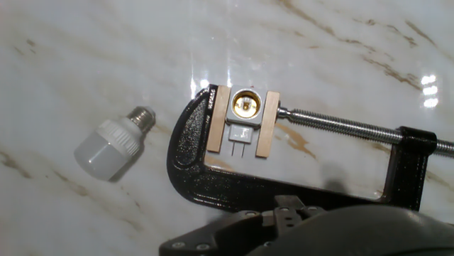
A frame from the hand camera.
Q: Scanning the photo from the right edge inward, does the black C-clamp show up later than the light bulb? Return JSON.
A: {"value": "no"}
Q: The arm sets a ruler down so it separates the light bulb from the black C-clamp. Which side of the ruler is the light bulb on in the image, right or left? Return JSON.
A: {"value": "left"}
